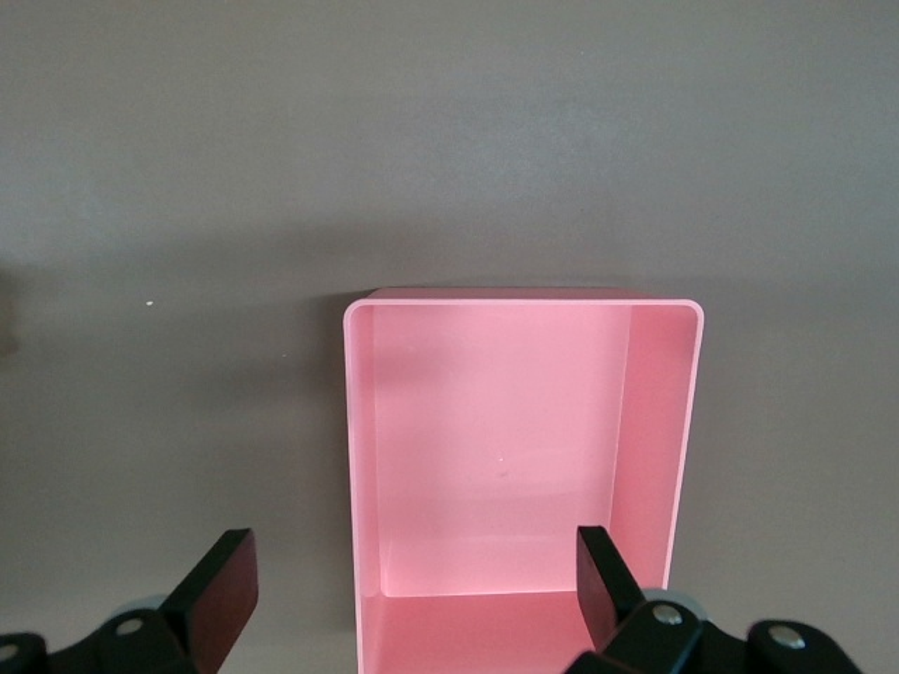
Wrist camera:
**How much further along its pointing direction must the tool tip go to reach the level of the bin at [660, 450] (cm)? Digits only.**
24.7

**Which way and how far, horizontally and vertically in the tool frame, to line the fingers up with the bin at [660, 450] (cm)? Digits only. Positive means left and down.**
[-17.3, 5.5]

